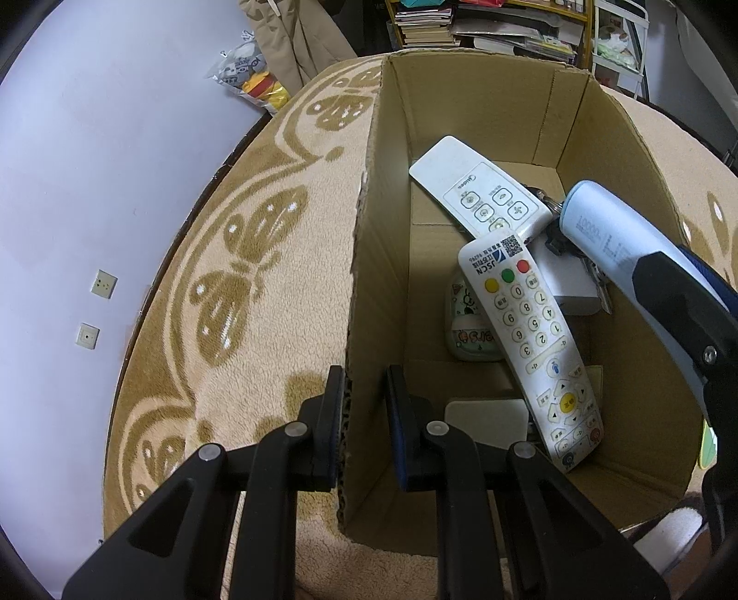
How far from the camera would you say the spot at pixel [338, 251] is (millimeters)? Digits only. 231
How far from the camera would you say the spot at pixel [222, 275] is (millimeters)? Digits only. 273
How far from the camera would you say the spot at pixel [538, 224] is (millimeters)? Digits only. 143
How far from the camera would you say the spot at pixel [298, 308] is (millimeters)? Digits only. 226
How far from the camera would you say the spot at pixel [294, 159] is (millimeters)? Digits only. 301
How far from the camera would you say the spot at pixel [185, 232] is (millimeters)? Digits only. 941
